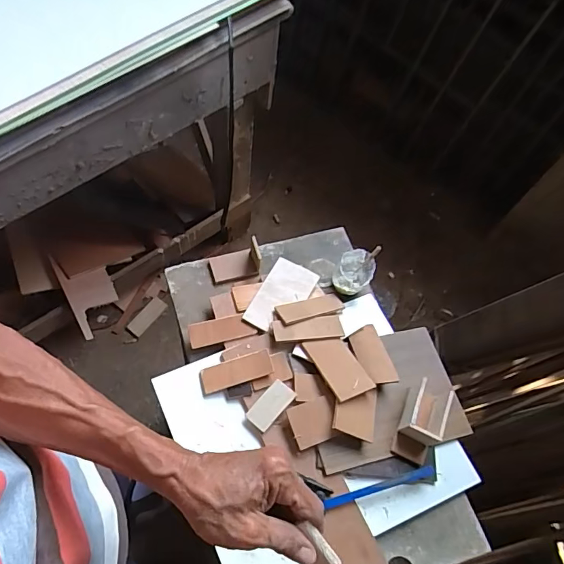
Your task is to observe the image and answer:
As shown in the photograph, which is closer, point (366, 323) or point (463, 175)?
point (366, 323)

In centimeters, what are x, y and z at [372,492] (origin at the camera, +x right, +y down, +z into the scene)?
(12.8, 30.4, 61.8)

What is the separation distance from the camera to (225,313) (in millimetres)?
724

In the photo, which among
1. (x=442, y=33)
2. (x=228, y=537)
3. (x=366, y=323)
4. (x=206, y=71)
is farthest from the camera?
(x=442, y=33)

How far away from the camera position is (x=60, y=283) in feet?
3.724

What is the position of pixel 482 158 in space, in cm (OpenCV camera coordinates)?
(60.7, -37.0, 151.7)

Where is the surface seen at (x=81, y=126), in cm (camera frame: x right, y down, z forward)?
(-34.8, -26.7, 74.8)

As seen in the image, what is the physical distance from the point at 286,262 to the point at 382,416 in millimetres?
301

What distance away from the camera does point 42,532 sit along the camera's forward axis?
298 mm

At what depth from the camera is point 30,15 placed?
3.904ft

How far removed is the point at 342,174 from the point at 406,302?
0.519m

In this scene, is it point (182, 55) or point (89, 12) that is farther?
point (89, 12)

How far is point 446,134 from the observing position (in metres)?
1.503

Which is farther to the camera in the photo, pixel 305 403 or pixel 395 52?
pixel 395 52

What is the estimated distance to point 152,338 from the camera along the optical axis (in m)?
1.303

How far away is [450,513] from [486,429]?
418mm

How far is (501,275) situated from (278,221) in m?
0.763

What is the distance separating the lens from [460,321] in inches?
37.86

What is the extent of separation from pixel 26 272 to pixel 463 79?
53.64 inches

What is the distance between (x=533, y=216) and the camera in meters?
1.450

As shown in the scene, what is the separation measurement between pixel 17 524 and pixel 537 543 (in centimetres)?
101.1

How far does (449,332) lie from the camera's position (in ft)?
3.237

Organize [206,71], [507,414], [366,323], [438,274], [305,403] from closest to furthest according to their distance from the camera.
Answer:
[305,403] < [366,323] < [206,71] < [507,414] < [438,274]
